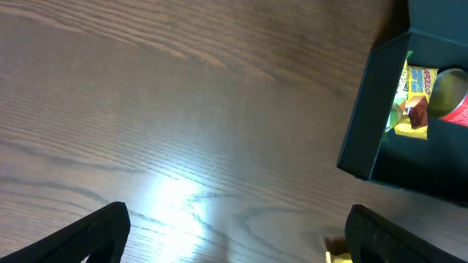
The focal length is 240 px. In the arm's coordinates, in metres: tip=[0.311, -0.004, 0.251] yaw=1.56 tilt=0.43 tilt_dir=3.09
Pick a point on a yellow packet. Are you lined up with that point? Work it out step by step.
Yellow packet: at (421, 75)
Going straight down, the gripper lands at: (231, 149)
Error right in the image ≈ 0.261 m
Error up in the image ≈ 0.109 m
Image right, in the arm's axes = (cos(yaw), sin(yaw)) = (cos(1.56), sin(1.56)) = (0.011, 1.000)
Image up, in the arm's axes = (-sin(yaw), cos(yaw)) = (-1.000, 0.011)
Move = error right × image right + error up × image up = 0.261 × (0.011, 1.000) + 0.109 × (-1.000, 0.011) = (-0.106, 0.262) m
Target = tip + move = (0.311, -0.004) + (-0.106, 0.262) = (0.205, 0.258) m
Length of the move = √((-0.106)² + 0.262²) = 0.283 m
Lined up (within 0.02 m)? 0.283 ≥ 0.02, so no
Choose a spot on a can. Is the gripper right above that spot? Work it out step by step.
Can: at (447, 108)
Going straight down, the gripper lands at: (231, 149)
Error right in the image ≈ 0.277 m
Error up in the image ≈ 0.062 m
Image right, in the arm's axes = (cos(yaw), sin(yaw)) = (cos(1.56), sin(1.56)) = (0.011, 1.000)
Image up, in the arm's axes = (-sin(yaw), cos(yaw)) = (-1.000, 0.011)
Move = error right × image right + error up × image up = 0.277 × (0.011, 1.000) + 0.062 × (-1.000, 0.011) = (-0.059, 0.278) m
Target = tip + move = (0.311, -0.004) + (-0.059, 0.278) = (0.252, 0.274) m
Length of the move = √((-0.059)² + 0.278²) = 0.284 m
Lined up (within 0.02 m)? 0.284 ≥ 0.02, so no
